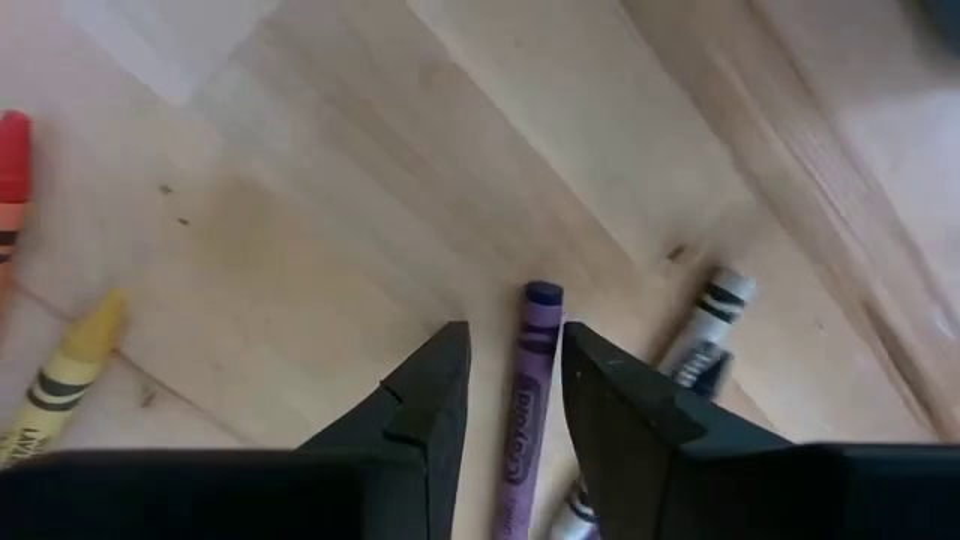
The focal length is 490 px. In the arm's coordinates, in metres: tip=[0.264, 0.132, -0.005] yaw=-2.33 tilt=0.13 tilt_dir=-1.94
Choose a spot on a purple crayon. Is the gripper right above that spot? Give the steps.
Purple crayon: at (530, 384)
Where the gripper would land: (523, 351)
Gap right in the picture ≈ 0.002 m
Gap up in the picture ≈ -0.008 m
Picture right, in the arm's axes = (cos(yaw), sin(yaw)) = (cos(-2.33), sin(-2.33)) = (-0.688, -0.725)
Picture up, in the arm's axes = (-sin(yaw), cos(yaw)) = (0.725, -0.688)
Move = gap right * picture right + gap up * picture up = 0.002 * (-0.688, -0.725) + (-0.008) * (0.725, -0.688) = (-0.007, 0.004) m
Target = tip + move = (0.264, 0.132) + (-0.007, 0.004) = (0.257, 0.136) m
Length of the move = sqrt((-0.007)^2 + 0.004^2) = 0.008 m
Lined up (within 0.02 m)? 0.008 < 0.02, so yes
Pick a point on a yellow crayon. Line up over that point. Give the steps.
Yellow crayon: at (63, 368)
Where the gripper would land: (523, 351)
Gap right in the picture ≈ -0.090 m
Gap up in the picture ≈ 0.006 m, ignoring height (the point only appears below the landing spot because of the viewpoint)
Picture right, in the arm's axes = (cos(yaw), sin(yaw)) = (cos(-2.33), sin(-2.33)) = (-0.688, -0.725)
Picture up, in the arm's axes = (-sin(yaw), cos(yaw)) = (0.725, -0.688)
Move = gap right * picture right + gap up * picture up = -0.090 * (-0.688, -0.725) + 0.006 * (0.725, -0.688) = (0.066, 0.061) m
Target = tip + move = (0.264, 0.132) + (0.066, 0.061) = (0.330, 0.193) m
Length of the move = sqrt(0.066^2 + 0.061^2) = 0.090 m
Lined up to begin with (within 0.02 m)? 0.090 >= 0.02, so no
